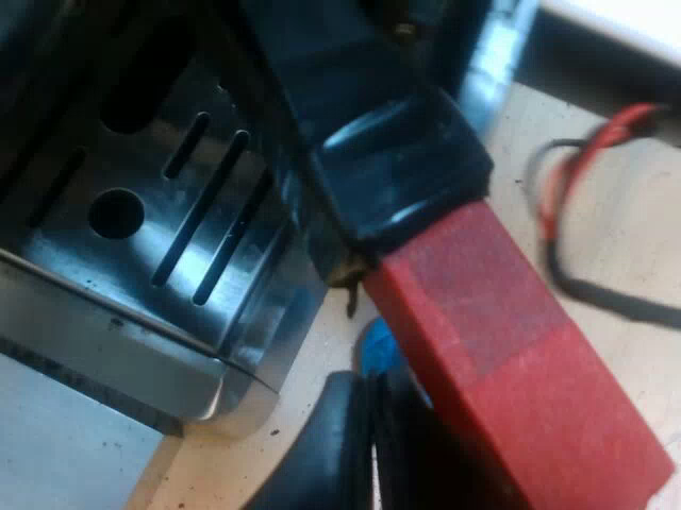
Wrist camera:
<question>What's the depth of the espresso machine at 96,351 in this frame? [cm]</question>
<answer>~21.0 centimetres</answer>
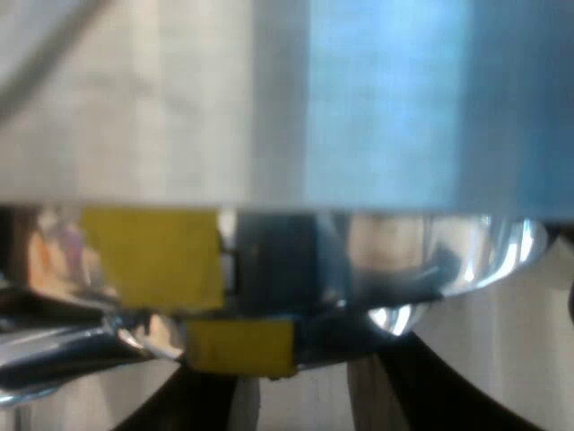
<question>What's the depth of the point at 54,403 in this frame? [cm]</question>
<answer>~31.8 centimetres</answer>
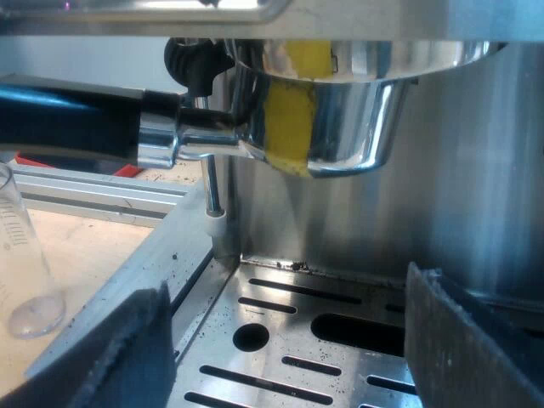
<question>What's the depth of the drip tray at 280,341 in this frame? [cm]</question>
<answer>~26.3 centimetres</answer>
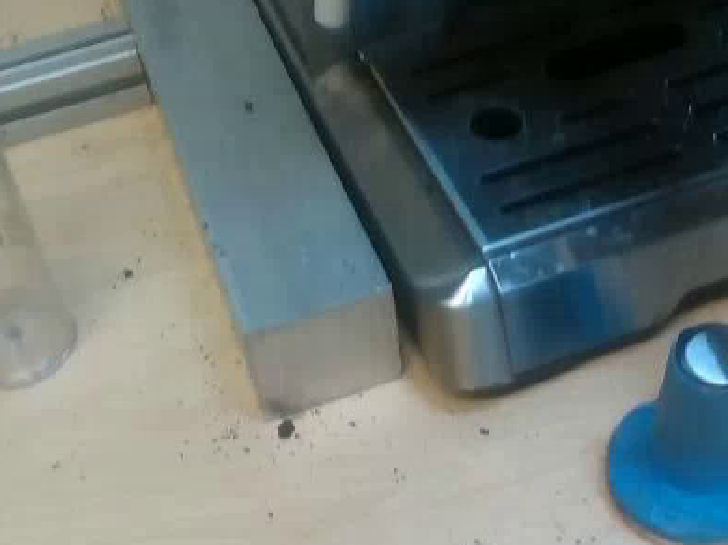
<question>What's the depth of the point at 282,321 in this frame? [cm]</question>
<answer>~35.1 centimetres</answer>
